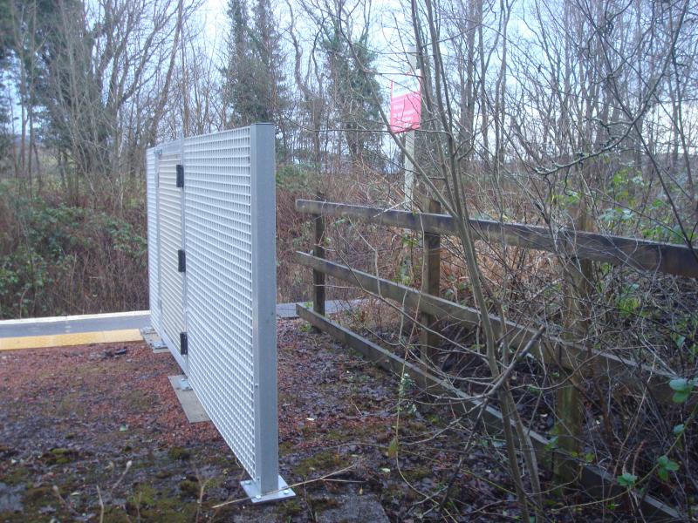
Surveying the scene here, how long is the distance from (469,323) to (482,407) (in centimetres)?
218

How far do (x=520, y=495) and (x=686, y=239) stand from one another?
1202mm

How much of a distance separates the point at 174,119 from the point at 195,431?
44.6 feet

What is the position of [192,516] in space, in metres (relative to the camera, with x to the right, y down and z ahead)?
(-0.75, 1.22, 3.56)

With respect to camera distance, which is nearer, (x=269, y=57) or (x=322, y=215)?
(x=322, y=215)

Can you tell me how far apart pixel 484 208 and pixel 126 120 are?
12830 millimetres

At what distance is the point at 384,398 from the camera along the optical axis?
5320mm

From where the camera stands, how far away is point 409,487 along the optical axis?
3936 millimetres

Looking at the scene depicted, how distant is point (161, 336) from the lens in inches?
270

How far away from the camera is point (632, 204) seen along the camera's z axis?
432 centimetres

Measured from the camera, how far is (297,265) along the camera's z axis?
1226 cm

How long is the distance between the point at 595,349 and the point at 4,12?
18.9 meters

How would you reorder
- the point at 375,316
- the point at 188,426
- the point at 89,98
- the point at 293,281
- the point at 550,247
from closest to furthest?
the point at 550,247 < the point at 188,426 < the point at 375,316 < the point at 293,281 < the point at 89,98

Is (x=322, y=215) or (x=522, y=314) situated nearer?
(x=522, y=314)

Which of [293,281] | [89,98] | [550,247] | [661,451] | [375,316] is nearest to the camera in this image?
[661,451]

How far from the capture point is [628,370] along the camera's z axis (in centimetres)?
333

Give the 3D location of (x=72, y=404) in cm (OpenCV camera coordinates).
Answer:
(-192, 100, 517)

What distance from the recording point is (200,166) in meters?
4.77

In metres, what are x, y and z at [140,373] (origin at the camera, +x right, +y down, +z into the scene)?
(-1.68, 0.90, 5.97)

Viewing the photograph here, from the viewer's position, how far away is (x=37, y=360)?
6.40m

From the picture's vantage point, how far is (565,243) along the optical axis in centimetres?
375

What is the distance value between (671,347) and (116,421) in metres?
3.39
